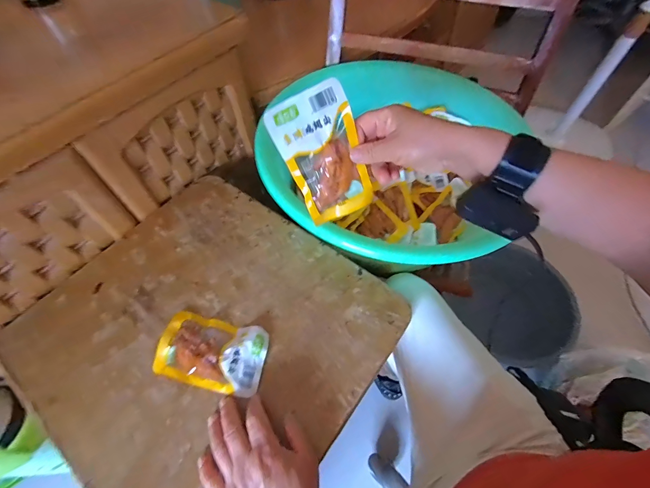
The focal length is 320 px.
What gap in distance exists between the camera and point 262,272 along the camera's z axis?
46.9cm

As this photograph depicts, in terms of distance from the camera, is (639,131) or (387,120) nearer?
(387,120)

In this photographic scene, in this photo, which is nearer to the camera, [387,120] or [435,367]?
[387,120]

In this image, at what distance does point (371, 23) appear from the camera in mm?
1109

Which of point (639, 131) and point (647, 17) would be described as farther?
point (639, 131)

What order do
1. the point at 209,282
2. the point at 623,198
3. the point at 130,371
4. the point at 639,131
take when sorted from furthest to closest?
the point at 639,131
the point at 209,282
the point at 130,371
the point at 623,198

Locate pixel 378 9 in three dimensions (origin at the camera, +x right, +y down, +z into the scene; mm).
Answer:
(182, -789, 1067)

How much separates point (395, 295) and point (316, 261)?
125mm

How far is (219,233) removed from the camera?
0.508 m

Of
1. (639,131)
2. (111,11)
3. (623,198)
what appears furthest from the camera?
(639,131)

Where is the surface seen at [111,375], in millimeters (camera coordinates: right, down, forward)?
(-271, 167, 403)

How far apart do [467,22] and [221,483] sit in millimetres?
1543

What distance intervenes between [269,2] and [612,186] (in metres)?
0.946

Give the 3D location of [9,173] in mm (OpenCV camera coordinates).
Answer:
(-352, -78, 354)

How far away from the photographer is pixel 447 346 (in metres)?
0.435

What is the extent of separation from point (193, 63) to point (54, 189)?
0.828ft

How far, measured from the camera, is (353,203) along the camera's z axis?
369mm

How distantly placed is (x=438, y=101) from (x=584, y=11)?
208.9 centimetres

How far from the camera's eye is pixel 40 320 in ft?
1.455

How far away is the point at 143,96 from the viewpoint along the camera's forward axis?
437 mm

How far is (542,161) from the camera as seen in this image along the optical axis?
292 millimetres

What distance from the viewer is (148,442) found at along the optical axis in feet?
1.191

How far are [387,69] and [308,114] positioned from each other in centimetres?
43.0
